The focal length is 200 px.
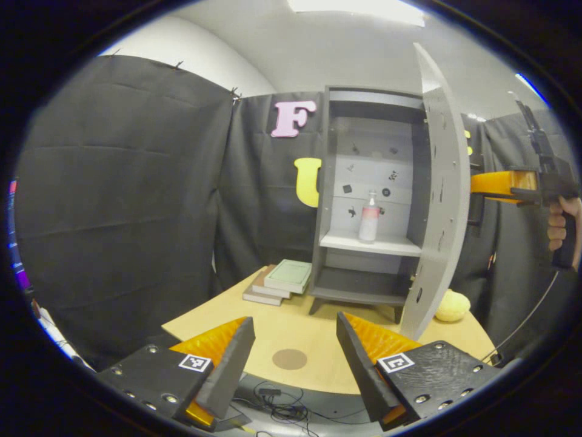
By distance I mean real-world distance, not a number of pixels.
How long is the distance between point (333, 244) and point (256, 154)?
0.91 meters

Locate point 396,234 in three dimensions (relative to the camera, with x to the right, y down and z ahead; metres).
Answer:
(0.505, 0.086, 0.822)

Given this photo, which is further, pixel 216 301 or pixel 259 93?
pixel 259 93

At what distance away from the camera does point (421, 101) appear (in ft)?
1.50

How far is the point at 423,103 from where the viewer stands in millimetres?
457

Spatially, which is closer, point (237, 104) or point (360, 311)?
point (360, 311)

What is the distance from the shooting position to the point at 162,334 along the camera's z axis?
0.81 m

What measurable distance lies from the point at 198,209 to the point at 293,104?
1050 mm

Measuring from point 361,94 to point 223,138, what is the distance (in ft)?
3.40

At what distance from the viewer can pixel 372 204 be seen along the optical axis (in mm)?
646

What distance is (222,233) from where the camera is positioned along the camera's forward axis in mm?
1262

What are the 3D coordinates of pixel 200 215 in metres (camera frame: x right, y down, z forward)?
(-0.576, -0.021, 1.132)

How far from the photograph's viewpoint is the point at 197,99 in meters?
1.00

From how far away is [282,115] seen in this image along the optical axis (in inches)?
46.52

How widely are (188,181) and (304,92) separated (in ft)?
3.54

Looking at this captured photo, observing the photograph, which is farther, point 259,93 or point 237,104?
point 259,93

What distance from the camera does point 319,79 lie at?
6.774ft

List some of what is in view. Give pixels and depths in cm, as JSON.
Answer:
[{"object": "tan table", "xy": [302, 331], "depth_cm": 60.3}, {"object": "cabinet", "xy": [367, 182], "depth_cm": 84.9}, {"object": "coaster", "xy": [290, 359], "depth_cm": 44.8}, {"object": "bottle", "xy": [369, 217], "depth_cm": 64.7}]
